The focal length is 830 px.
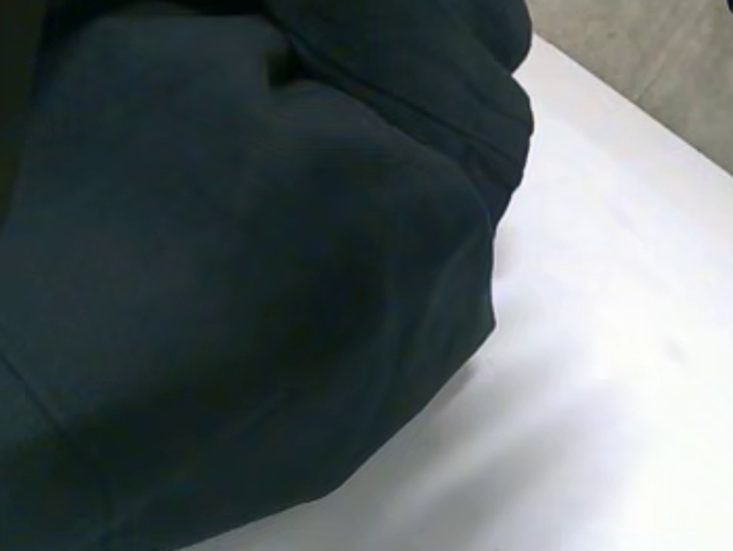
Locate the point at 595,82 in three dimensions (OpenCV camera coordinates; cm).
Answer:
(20.1, -16.9, 70.2)

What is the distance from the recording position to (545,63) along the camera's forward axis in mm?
687

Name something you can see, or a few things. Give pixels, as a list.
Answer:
- shorts (220, 254)

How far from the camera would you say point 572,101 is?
25.12 inches

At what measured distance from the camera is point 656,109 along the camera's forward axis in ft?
2.287

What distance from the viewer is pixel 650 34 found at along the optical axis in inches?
27.08

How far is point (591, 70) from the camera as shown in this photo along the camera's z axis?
2.381ft

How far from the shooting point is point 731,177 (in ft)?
2.177

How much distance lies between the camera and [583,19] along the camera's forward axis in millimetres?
724

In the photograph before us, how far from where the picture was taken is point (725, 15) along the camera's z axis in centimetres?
64.5
